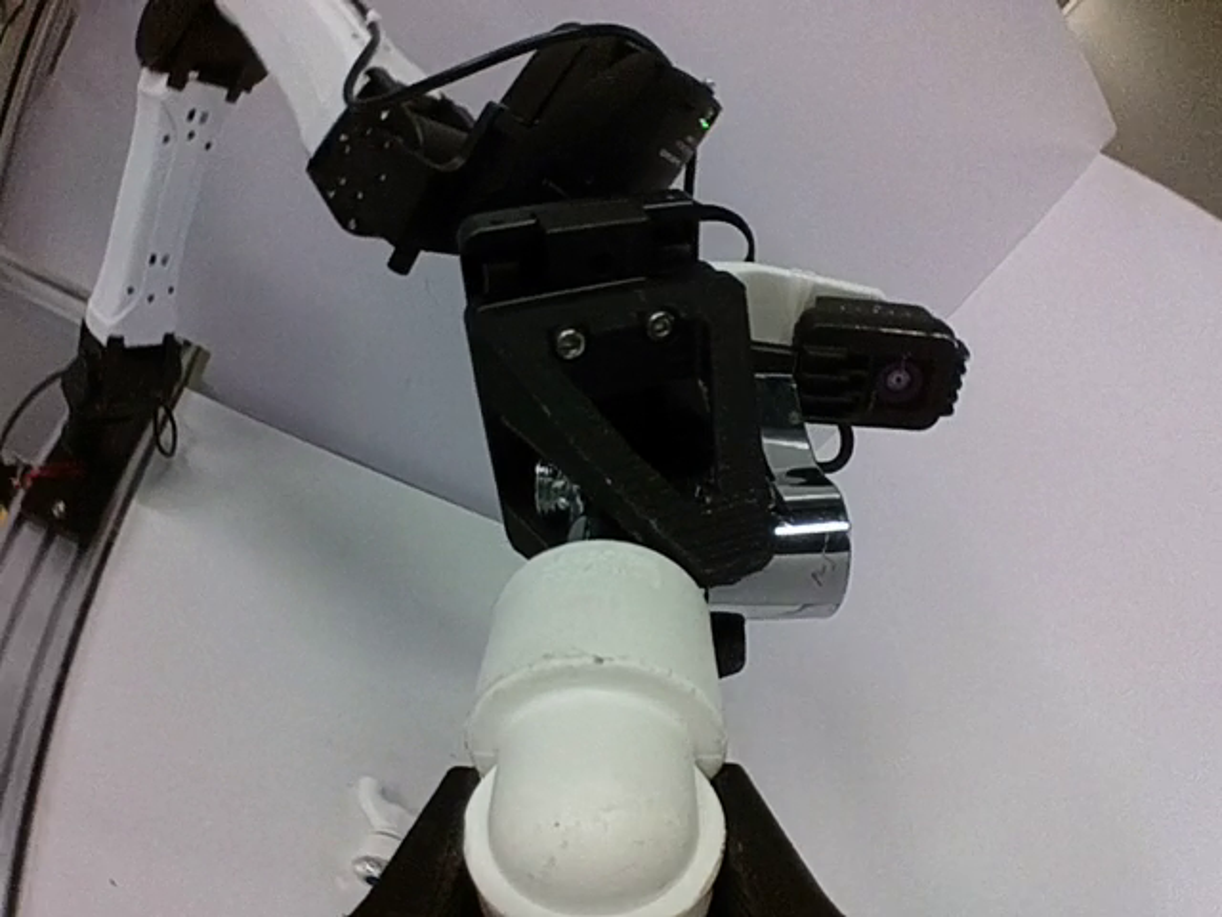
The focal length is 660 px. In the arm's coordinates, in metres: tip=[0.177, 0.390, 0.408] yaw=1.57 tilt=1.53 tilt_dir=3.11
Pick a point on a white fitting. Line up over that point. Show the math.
White fitting: at (596, 726)
Going straight down, the gripper lands at: (611, 789)
Offset right in the image ≈ -0.017 m
Offset up in the image ≈ -0.006 m (measured parallel to the ground, though from here the point appears above the landing spot)
Image right, in the arm's axes = (cos(yaw), sin(yaw)) = (cos(1.57), sin(1.57)) = (0.001, 1.000)
Image up, in the arm's axes = (-sin(yaw), cos(yaw)) = (-1.000, 0.001)
Move = offset right · image right + offset up · image up = -0.017 · (0.001, 1.000) + (-0.006) · (-1.000, 0.001) = (0.006, -0.017) m
Goal = tip + move = (0.177, 0.390) + (0.006, -0.017) = (0.183, 0.373) m
Length of the move = √(0.006² + (-0.017)²) = 0.018 m
Lined up to begin with (within 0.02 m)? 0.018 < 0.02, so yes
